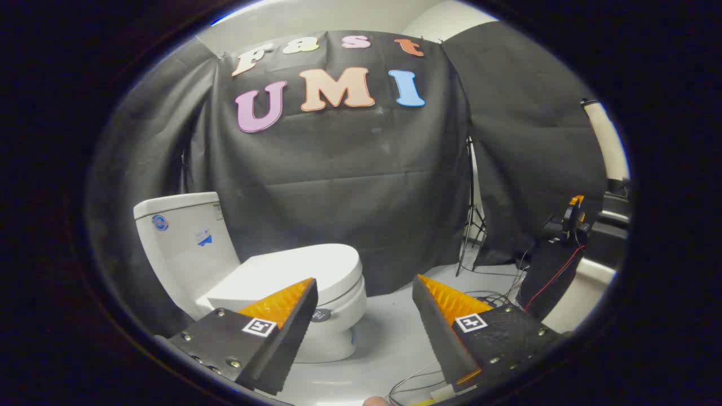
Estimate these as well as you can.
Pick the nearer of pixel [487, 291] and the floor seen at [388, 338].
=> the floor seen at [388, 338]
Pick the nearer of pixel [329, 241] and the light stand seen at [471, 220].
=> pixel [329, 241]
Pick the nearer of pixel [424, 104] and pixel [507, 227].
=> pixel [424, 104]
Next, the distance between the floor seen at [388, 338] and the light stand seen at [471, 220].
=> about 91.1 cm
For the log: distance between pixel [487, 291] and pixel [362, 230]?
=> about 81.9 cm
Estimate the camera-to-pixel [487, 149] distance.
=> about 76.8 cm
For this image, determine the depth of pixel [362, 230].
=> about 83.4 cm
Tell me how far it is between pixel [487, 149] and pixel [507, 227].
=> about 53.8 cm
